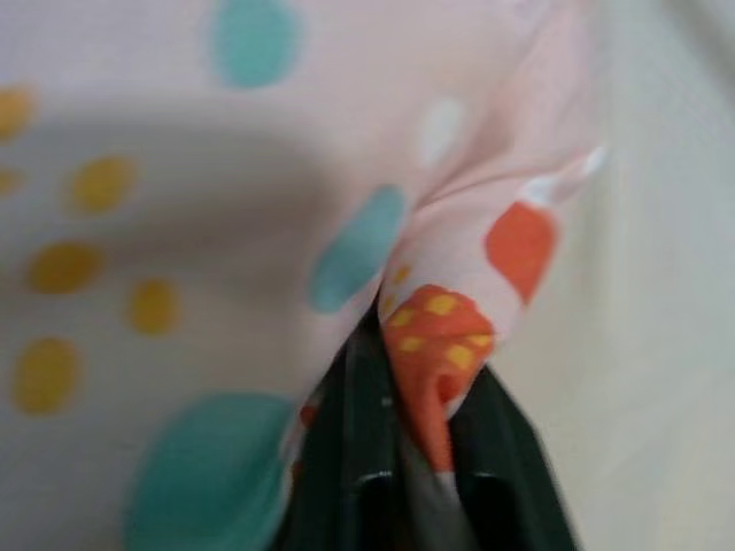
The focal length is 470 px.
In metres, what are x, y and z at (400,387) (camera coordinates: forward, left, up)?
(0.067, -0.005, -0.017)

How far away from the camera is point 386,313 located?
0.252 ft

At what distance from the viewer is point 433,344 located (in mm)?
71

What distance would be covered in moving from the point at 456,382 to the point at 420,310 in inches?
0.52

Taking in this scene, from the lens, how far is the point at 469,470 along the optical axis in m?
0.061

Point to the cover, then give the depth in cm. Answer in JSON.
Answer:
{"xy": [442, 333], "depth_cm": 7.2}

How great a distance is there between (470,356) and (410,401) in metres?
0.012

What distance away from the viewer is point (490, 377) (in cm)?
7.0

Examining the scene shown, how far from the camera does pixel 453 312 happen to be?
0.075m

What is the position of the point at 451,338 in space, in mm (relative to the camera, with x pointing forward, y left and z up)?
(72, -13, -10)

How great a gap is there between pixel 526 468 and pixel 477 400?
0.035 ft

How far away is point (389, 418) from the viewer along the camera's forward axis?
6.4cm

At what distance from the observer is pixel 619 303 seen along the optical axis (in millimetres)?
237

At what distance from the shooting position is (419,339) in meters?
0.072

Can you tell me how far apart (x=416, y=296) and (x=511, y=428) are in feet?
0.081
